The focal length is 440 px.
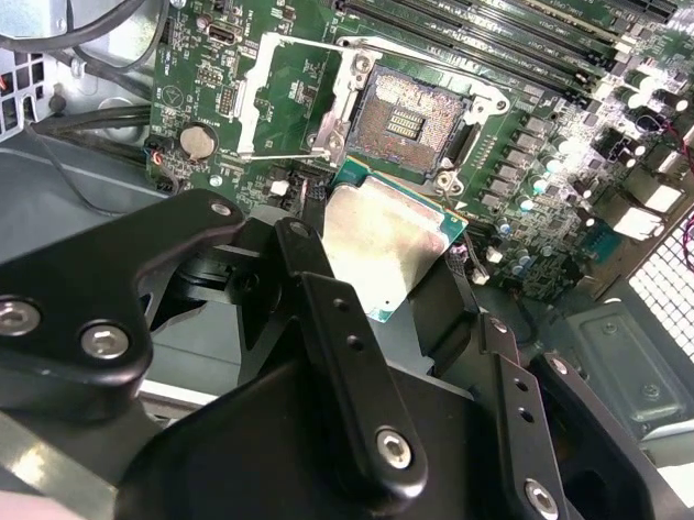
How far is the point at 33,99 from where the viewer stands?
244 mm

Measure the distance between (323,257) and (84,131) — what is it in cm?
24.4

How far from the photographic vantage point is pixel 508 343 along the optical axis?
118 millimetres

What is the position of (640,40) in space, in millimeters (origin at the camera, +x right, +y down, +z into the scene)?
(154, -115, 225)

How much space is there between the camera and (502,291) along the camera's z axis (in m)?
0.323

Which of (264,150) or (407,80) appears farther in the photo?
(264,150)

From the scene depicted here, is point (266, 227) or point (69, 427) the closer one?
point (69, 427)

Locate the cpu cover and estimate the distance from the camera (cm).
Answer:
[251, 87], 19.4 cm

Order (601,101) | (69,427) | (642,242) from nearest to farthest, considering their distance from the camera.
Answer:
1. (69,427)
2. (601,101)
3. (642,242)

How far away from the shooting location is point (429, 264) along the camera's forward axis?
0.151 m

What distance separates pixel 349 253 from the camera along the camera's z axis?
14.9 cm

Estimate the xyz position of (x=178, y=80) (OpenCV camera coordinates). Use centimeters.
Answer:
(-9.5, -10.1, 24.2)

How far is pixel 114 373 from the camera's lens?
0.060 metres

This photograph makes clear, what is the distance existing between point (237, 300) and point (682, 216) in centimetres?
25.9

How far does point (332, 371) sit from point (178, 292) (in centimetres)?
5.2

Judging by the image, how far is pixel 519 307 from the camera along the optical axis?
312 millimetres

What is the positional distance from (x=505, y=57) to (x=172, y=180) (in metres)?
0.208

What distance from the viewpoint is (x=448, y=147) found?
0.849 ft
